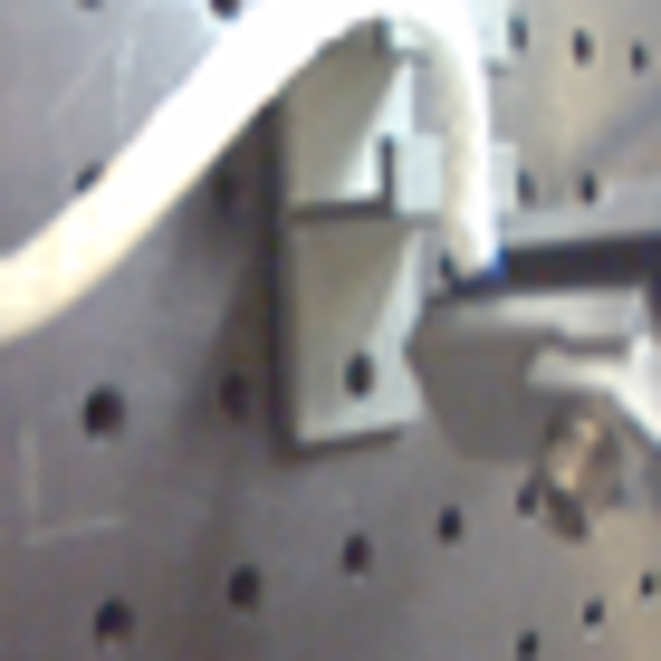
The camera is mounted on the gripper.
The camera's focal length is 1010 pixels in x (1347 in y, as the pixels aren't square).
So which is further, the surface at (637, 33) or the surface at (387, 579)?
The surface at (637, 33).
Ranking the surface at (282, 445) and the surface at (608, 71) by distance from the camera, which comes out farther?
The surface at (608, 71).
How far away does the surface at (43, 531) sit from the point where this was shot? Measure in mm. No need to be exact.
Approximately 135 millimetres.
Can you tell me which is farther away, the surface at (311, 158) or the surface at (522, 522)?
The surface at (522, 522).
